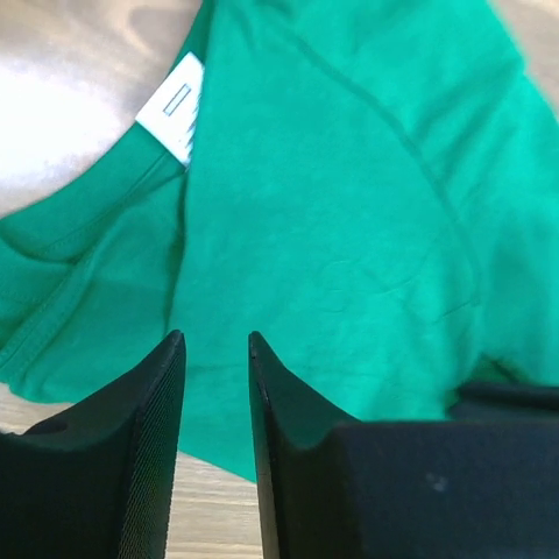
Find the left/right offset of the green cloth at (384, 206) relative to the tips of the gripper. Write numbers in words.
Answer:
eight centimetres right
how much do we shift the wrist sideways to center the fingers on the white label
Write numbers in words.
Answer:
two centimetres left
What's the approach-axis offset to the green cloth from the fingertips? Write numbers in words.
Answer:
nine centimetres
